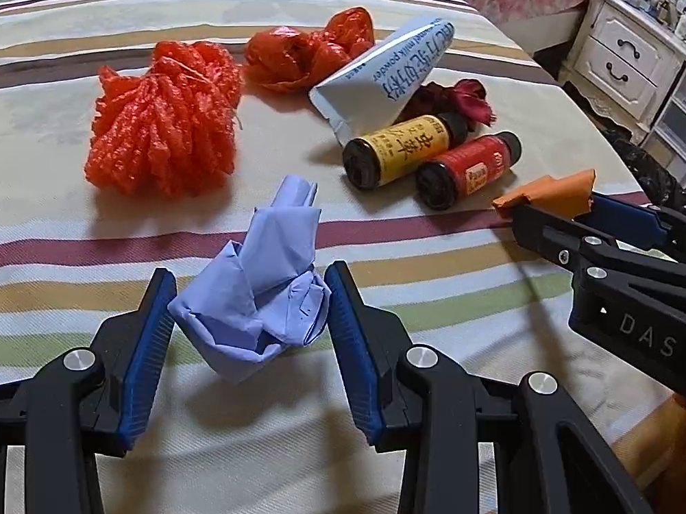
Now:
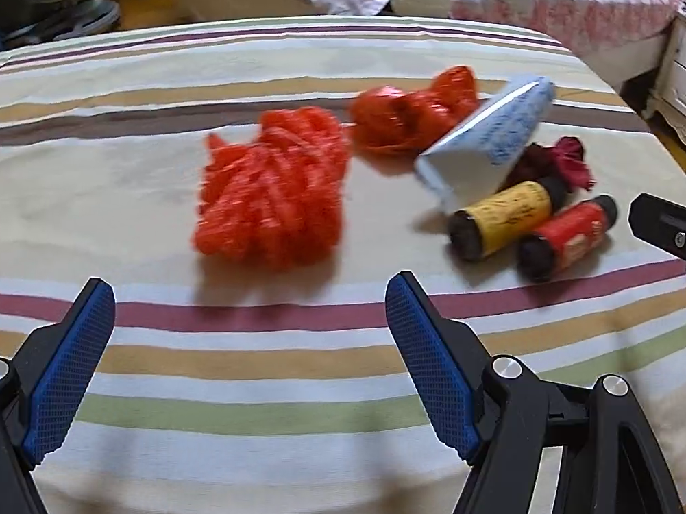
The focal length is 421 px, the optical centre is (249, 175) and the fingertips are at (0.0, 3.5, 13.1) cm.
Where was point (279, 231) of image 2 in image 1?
[169, 155]
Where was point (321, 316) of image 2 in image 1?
[216, 243]
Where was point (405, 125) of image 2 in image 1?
[299, 63]
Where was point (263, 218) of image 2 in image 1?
[153, 142]
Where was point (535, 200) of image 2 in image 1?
[433, 131]
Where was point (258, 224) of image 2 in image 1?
[149, 149]
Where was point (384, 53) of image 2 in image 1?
[285, 4]
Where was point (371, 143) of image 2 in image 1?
[266, 81]
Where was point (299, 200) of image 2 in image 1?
[189, 124]
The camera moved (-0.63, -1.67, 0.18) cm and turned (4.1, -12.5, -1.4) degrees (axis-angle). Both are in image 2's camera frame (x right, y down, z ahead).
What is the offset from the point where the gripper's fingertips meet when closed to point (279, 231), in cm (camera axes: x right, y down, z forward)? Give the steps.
Same point in image 1: (169, 155)
Lens distortion: small
Corrected for the turn = (169, 155) rotated by (-4.1, 12.5, 1.4) degrees = (262, 185)
Disparity in y = 185 - 231 = -46 px
Pixels from centre = 185 - 175 = 10 px
Depth = (focal length × move down - pixels from centre × move ahead) / disparity = (421 × (-1.67) - 10 × 0.18) / (-46) = (-703.07 - 1.8) / (-46) = -704.87 / (-46) = 15.3 cm
Right of the camera = (x - centre x) × depth / focal length = (279 - 249) × 15.3 / 421 = 1.1 cm
Down from the camera = (y - centre y) × depth / focal length = (231 - 175) × 15.3 / 421 = 2.0 cm
From the fingertips = (right, down, depth) - fingertips = (1.1, 2.0, 15.3) - (0.0, 3.5, 13.1) = (1.1, -1.5, 2.2) cm
If I closed now, would that point be between the fingertips? no
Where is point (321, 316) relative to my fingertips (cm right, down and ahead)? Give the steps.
Same point in image 1: (216, 243)
Lens distortion: too large to triangulate
Estimated depth ≈ 15.4 cm
Right of the camera ≈ 2.8 cm
Down from the camera ≈ 5.4 cm
From the fingertips = (right, down, depth) - fingertips = (2.8, 5.4, 15.4) - (0.0, 3.5, 13.1) = (2.8, 1.9, 2.3) cm
If I closed now, would that point be between the fingertips? no
